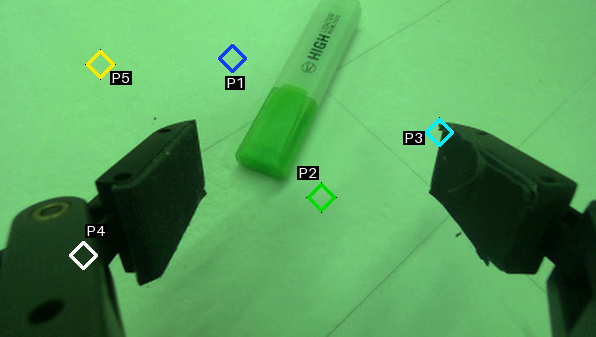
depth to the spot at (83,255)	55 millimetres
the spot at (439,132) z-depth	150 millimetres
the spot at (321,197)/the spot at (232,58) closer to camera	The spot at (321,197)
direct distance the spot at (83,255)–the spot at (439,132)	148 millimetres
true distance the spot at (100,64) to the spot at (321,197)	140 millimetres
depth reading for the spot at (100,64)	165 millimetres
